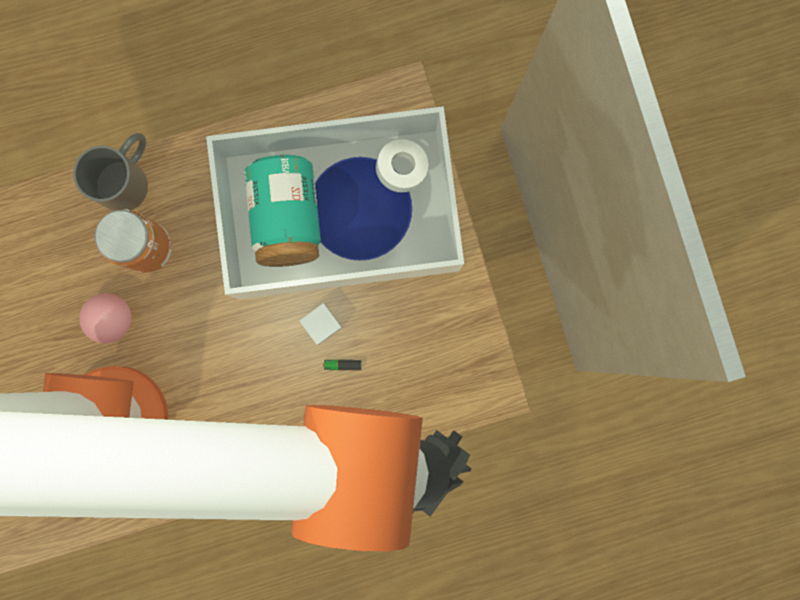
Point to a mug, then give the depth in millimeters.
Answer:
(110, 175), 1496 millimeters

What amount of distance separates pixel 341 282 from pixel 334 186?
5.63 inches

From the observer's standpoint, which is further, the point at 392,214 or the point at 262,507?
the point at 392,214

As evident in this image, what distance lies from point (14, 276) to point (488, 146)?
1.095 metres

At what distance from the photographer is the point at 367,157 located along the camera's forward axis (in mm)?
1450

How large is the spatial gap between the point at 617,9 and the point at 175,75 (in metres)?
1.275

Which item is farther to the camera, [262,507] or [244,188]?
[244,188]

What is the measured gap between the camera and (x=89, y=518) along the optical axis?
1476 mm

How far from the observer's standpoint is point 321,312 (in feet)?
4.763

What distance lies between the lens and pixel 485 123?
228.3 centimetres

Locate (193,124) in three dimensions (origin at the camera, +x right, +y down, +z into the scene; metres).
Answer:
(-0.428, -0.363, 2.282)

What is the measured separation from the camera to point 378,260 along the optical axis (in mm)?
1492

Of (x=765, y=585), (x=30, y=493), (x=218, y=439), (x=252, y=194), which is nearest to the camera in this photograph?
(x=30, y=493)

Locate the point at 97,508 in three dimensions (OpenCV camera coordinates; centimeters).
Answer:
(-23.8, 16.4, 86.5)

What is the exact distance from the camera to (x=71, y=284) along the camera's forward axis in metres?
1.493

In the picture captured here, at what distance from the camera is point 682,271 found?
1265 millimetres

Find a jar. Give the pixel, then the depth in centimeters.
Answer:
(282, 210), 136.8 centimeters

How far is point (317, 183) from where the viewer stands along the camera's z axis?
4.756 feet

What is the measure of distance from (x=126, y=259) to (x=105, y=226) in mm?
48
